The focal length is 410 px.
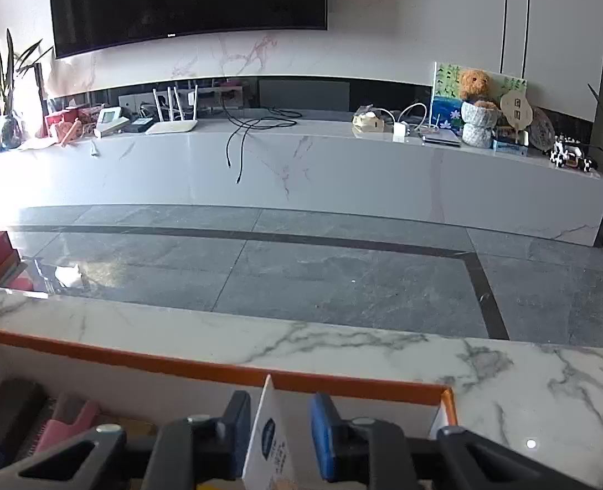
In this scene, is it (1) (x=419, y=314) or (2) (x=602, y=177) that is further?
(2) (x=602, y=177)

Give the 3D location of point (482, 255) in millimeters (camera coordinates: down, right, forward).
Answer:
(22, 628, 1355)

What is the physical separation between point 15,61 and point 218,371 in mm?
2169

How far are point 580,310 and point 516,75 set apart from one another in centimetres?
96.5

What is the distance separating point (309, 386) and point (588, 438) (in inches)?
11.19

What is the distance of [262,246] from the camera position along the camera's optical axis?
1379mm

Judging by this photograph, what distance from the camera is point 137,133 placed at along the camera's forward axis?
1.579 metres

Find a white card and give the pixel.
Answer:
(270, 450)

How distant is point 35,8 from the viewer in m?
1.497

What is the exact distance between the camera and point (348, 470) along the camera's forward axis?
0.082 meters

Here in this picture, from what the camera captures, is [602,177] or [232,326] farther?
[602,177]

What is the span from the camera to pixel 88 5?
4.624ft

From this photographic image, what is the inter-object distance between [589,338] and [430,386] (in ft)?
3.712

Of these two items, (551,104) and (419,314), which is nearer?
(419,314)

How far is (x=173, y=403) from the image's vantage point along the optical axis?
22.2 cm

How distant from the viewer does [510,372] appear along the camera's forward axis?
0.354 metres

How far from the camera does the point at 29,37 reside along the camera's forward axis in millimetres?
1581

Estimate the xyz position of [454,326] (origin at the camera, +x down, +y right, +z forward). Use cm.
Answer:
(20.8, 40.8, 103.7)
